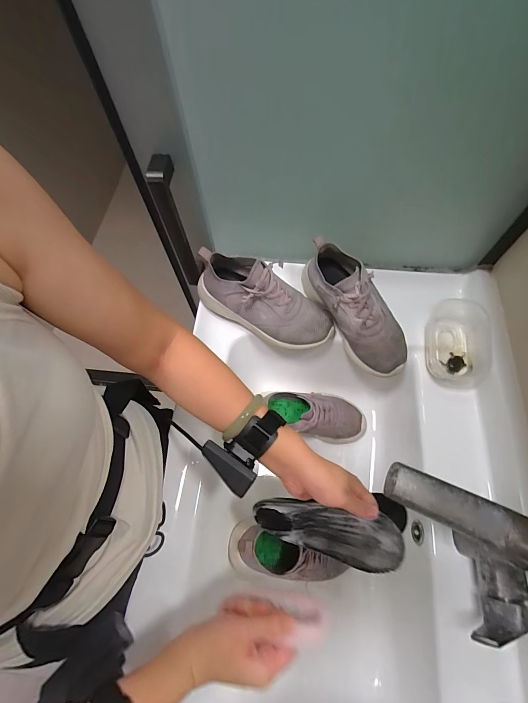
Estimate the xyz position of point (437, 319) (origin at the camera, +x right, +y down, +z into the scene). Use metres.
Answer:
(0.293, -0.053, 0.540)

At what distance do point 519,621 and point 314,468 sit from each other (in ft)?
0.815

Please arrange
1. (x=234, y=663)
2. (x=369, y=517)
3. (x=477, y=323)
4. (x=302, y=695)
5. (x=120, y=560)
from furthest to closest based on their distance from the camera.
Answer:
1. (x=477, y=323)
2. (x=302, y=695)
3. (x=369, y=517)
4. (x=120, y=560)
5. (x=234, y=663)

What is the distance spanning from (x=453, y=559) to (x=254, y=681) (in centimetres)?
28.4

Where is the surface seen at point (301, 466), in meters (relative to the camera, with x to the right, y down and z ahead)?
(0.041, 0.126, 0.350)

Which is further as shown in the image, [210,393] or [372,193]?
[372,193]

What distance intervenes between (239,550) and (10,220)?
18.87 inches

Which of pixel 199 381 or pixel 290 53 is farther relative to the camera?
pixel 199 381

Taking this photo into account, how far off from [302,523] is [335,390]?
271 millimetres

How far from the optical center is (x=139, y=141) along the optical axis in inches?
19.91

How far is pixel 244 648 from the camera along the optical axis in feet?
0.965

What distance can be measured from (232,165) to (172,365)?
0.349m

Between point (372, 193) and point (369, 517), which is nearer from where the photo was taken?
point (369, 517)

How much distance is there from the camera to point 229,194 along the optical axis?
0.590 metres

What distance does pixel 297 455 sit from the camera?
35.3 centimetres

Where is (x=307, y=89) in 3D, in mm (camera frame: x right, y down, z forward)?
(42, -248, 312)

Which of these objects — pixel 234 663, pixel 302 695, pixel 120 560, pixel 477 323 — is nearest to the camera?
pixel 234 663

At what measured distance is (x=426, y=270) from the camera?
0.574m

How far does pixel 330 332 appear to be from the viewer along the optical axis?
20.31 inches

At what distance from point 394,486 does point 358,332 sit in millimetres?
256

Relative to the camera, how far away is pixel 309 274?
51.8 cm

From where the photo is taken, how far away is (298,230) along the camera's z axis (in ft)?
2.190

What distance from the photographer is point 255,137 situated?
425 millimetres
